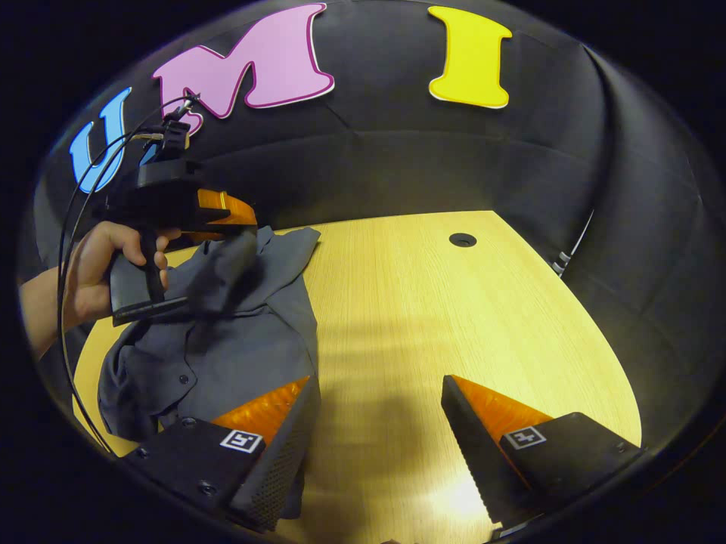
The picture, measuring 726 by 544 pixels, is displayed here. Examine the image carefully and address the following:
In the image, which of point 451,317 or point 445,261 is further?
point 445,261

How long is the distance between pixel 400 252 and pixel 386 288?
10.6 cm

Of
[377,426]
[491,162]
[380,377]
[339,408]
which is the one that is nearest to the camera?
[377,426]

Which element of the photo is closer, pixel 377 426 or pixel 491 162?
pixel 377 426

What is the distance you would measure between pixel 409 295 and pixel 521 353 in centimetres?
18.0

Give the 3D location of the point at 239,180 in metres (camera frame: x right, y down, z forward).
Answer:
(-0.263, -0.219, 0.429)

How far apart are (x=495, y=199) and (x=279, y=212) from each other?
0.521 meters

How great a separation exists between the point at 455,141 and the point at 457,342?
41.2 cm

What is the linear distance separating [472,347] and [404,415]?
11.9 centimetres

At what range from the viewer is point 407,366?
246 mm

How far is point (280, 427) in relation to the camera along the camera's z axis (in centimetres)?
8.1

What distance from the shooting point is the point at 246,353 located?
0.888ft

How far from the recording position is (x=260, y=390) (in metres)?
0.228

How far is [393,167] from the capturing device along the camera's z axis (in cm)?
44.3

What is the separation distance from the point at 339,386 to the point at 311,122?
1.502 feet

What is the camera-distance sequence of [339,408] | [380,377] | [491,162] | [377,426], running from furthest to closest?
1. [491,162]
2. [380,377]
3. [339,408]
4. [377,426]

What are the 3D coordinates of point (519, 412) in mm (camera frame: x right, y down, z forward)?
(72, 75, 77)

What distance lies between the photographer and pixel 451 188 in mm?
490

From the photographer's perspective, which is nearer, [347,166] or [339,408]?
[339,408]

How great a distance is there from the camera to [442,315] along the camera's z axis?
29.9 centimetres

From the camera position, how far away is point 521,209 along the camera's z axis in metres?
0.508

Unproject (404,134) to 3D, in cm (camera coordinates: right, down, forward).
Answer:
(7.3, -28.9, 37.7)

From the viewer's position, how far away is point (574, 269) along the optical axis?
488mm
